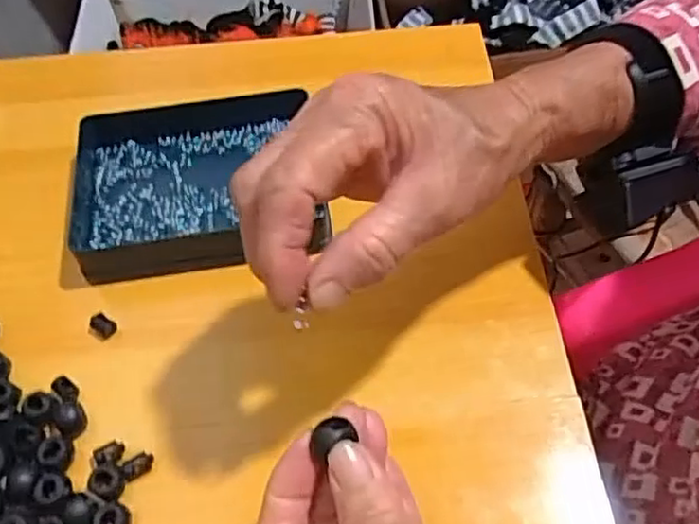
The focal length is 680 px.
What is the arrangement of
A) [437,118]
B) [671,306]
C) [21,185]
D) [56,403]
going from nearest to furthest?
[437,118], [56,403], [671,306], [21,185]

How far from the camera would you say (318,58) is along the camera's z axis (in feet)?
1.601

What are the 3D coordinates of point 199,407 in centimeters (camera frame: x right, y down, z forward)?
(-7.8, 7.6, 35.4)

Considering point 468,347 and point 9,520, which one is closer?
point 9,520

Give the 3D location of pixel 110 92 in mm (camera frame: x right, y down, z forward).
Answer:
(-171, -121, 485)

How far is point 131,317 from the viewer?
386 mm

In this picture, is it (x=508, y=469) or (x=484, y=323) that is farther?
(x=484, y=323)

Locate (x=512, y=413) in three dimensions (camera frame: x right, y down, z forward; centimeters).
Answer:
(8.3, 7.8, 34.7)

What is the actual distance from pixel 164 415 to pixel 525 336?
0.197 meters

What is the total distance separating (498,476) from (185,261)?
0.208 meters

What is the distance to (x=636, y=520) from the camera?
0.335 meters

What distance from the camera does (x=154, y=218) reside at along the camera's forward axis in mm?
414

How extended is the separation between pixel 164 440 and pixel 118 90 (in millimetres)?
267

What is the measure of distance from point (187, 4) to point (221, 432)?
83.3 centimetres

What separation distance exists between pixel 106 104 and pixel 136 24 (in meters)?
0.588

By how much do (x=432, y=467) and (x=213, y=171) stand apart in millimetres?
227

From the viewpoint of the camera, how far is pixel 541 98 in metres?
0.289

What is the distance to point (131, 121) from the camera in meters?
0.436

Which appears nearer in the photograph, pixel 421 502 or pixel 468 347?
pixel 421 502

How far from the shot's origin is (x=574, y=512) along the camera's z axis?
324 millimetres

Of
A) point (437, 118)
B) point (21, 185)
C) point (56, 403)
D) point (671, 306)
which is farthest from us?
point (21, 185)

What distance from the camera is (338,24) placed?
3.350 feet

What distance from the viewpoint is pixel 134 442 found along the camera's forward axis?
1.125 ft
